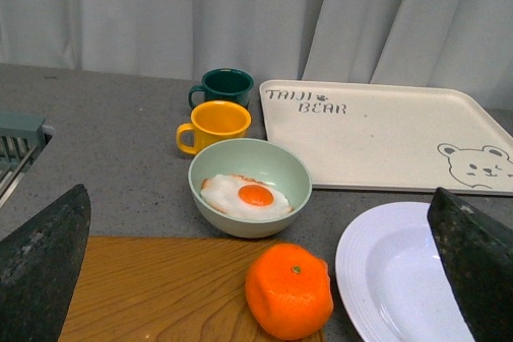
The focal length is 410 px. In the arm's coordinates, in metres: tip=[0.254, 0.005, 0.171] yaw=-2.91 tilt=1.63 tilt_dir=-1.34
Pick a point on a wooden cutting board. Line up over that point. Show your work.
Wooden cutting board: at (169, 301)
Where the gripper would land: below the picture
Error right in the picture ≈ -0.046 m
Error up in the picture ≈ 0.169 m
Picture right, in the arm's axes = (cos(yaw), sin(yaw)) = (cos(-2.91), sin(-2.91)) = (-0.973, -0.230)
Picture up, in the arm's axes = (-sin(yaw), cos(yaw)) = (0.230, -0.973)
Move = error right × picture right + error up × picture up = -0.046 × (-0.973, -0.230) + 0.169 × (0.230, -0.973) = (0.084, -0.154) m
Target = tip + move = (0.254, 0.005) + (0.084, -0.154) = (0.338, -0.149) m
Distance to move = √(0.084² + (-0.154)²) = 0.175 m
Lined up to begin with (within 0.02 m)? 0.175 ≥ 0.02, so no
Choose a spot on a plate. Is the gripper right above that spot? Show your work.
Plate: at (397, 288)
Where the gripper would land: below the picture
Error right in the picture ≈ 0.174 m
Error up in the picture ≈ 0.198 m
Picture right, in the arm's axes = (cos(yaw), sin(yaw)) = (cos(-2.91), sin(-2.91)) = (-0.973, -0.230)
Picture up, in the arm's axes = (-sin(yaw), cos(yaw)) = (0.230, -0.973)
Move = error right × picture right + error up × picture up = 0.174 × (-0.973, -0.230) + 0.198 × (0.230, -0.973) = (-0.124, -0.233) m
Target = tip + move = (0.254, 0.005) + (-0.124, -0.233) = (0.130, -0.228) m
Distance to move = √((-0.124)² + (-0.233)²) = 0.264 m
Lined up (within 0.02 m)? 0.264 ≥ 0.02, so no
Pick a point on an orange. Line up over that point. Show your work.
Orange: at (289, 290)
Where the gripper would land: below the picture
Error right in the picture ≈ 0.051 m
Error up in the picture ≈ 0.143 m
Picture right, in the arm's axes = (cos(yaw), sin(yaw)) = (cos(-2.91), sin(-2.91)) = (-0.973, -0.230)
Picture up, in the arm's axes = (-sin(yaw), cos(yaw)) = (0.230, -0.973)
Move = error right × picture right + error up × picture up = 0.051 × (-0.973, -0.230) + 0.143 × (0.230, -0.973) = (-0.017, -0.151) m
Target = tip + move = (0.254, 0.005) + (-0.017, -0.151) = (0.237, -0.146) m
Distance to move = √((-0.017)² + (-0.151)²) = 0.152 m
Lined up to begin with (within 0.02 m)? 0.152 ≥ 0.02, so no
